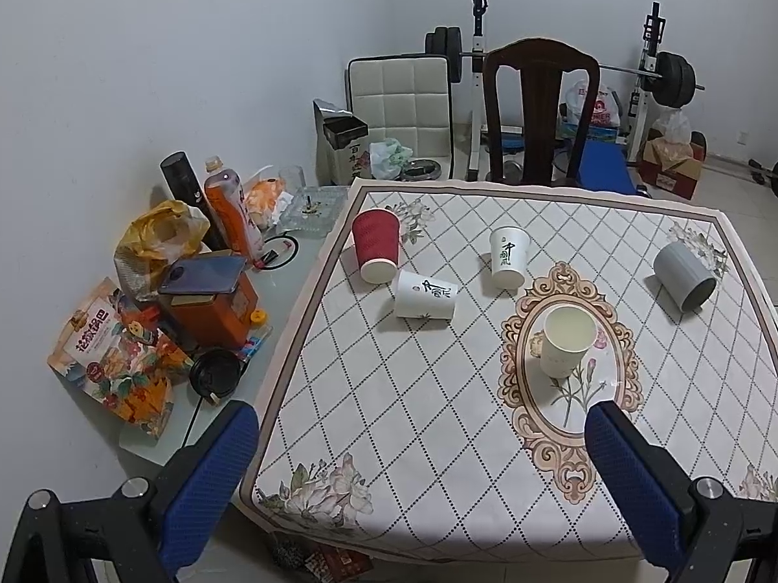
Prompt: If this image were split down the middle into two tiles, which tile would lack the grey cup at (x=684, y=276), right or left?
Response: left

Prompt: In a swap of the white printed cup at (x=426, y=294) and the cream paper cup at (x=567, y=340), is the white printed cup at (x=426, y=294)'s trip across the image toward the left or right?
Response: right

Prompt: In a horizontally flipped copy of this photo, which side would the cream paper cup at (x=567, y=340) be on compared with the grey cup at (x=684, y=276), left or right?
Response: right

